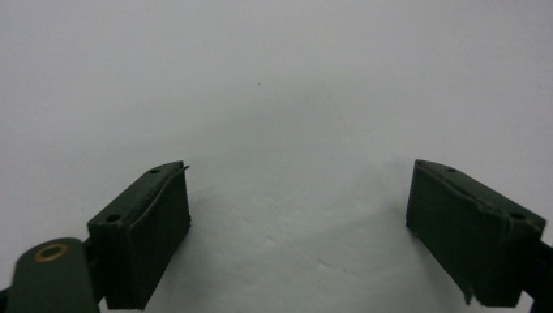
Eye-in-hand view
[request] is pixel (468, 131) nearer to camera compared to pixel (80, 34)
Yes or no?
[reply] Yes
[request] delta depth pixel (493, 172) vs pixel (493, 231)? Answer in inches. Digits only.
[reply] 2.0
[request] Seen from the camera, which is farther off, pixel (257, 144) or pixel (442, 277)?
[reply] pixel (257, 144)
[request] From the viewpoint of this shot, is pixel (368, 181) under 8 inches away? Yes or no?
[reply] Yes
